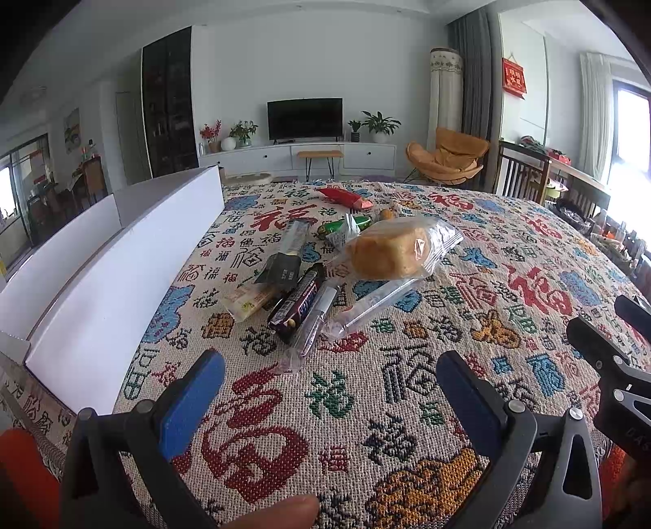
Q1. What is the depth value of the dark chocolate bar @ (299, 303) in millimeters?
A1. 231mm.

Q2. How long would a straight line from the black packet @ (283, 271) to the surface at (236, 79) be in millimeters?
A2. 3190mm.

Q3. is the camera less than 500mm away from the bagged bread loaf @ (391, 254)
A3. Yes.

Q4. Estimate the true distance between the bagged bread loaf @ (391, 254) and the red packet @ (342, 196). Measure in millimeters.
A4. 280mm.

